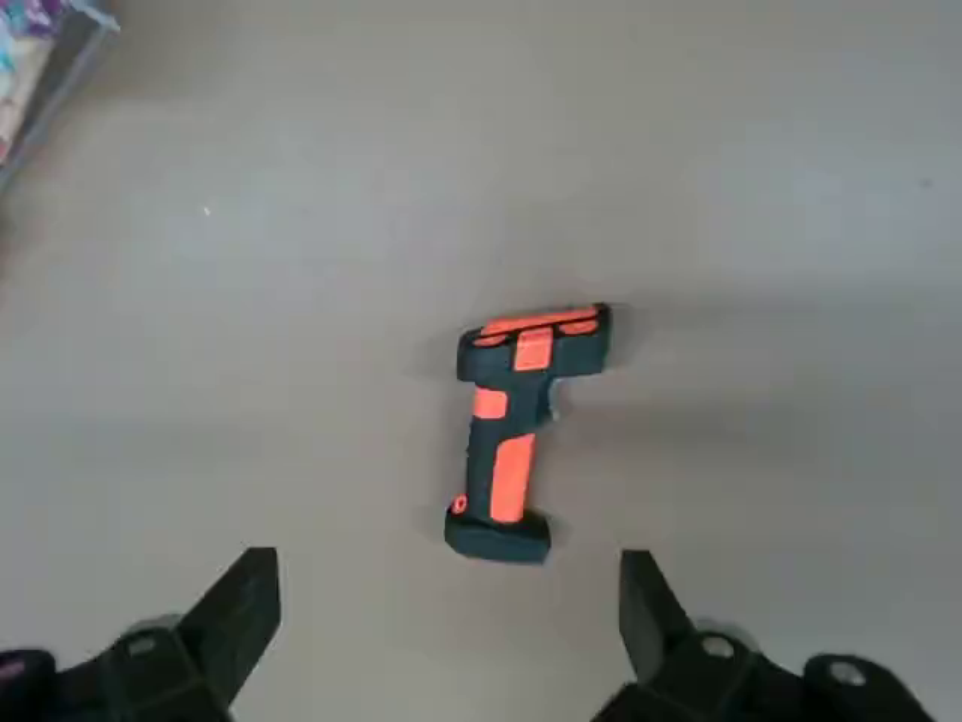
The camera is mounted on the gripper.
The orange-and-black scanner @ <516, 427>, left or right of the fingertips, and how much, in millimeters? Say it as you would aloud.
Twenty-six millimetres to the right.
What is the distance between the camera and the orange-and-black scanner @ <516, 427>, in millimeters? Say it as you would aloud.
Three hundred ninety-one millimetres.
